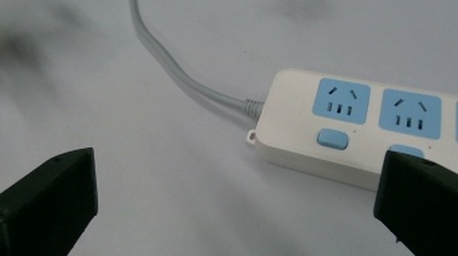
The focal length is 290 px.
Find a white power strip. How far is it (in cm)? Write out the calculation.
Pixel: (335, 119)
Edge pixels: (364, 187), (381, 85)
Span in the image = sqrt((381 - 364)**2 + (187 - 85)**2) = 103 px
Real span ~ 7.1 cm
Depth = focal length * real span / span in the image = 290 * 7.1 / 103 = 20.0 cm
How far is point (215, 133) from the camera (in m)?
0.24
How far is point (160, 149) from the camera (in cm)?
24.4
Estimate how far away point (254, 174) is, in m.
0.22
